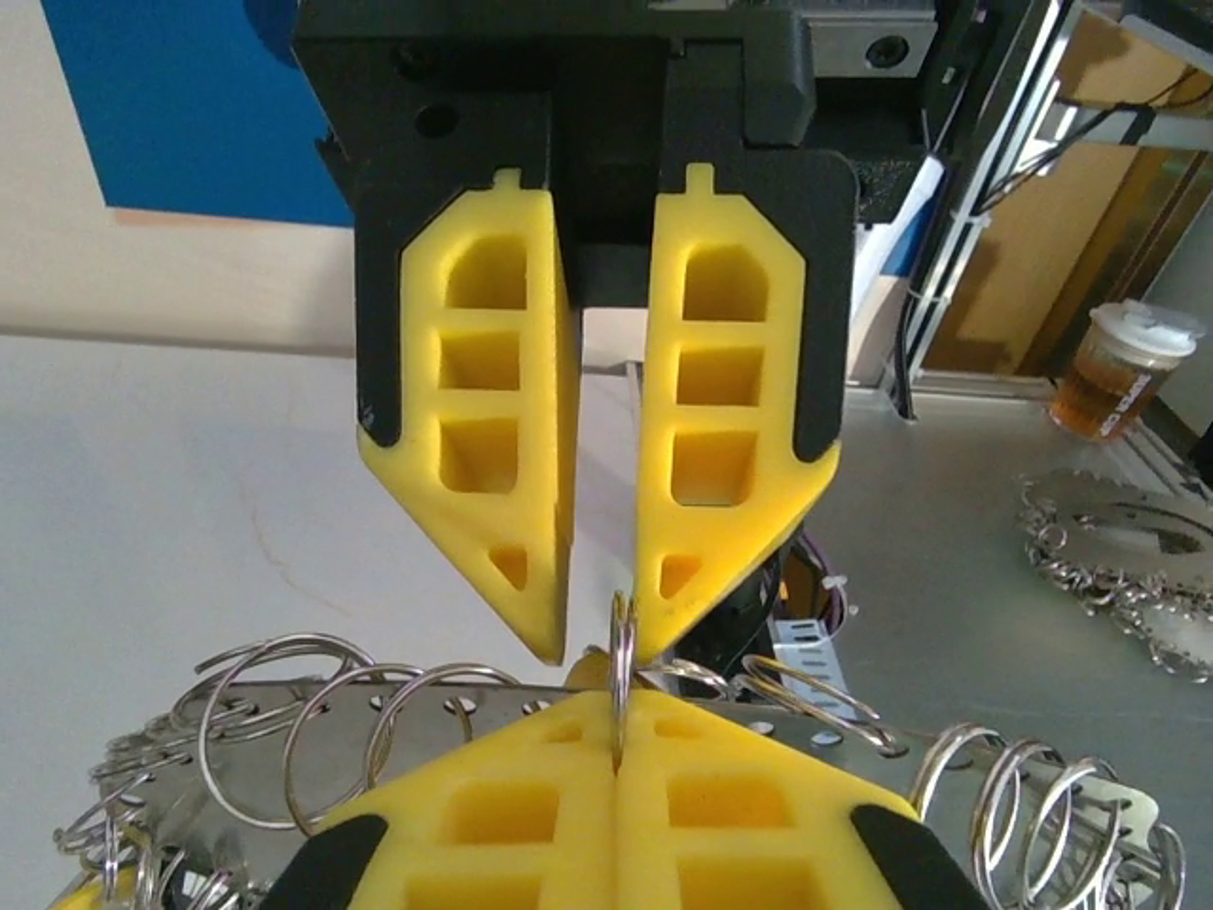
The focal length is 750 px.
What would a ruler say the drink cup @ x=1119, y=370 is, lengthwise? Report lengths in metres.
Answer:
0.142
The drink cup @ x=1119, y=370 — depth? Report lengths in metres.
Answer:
0.738
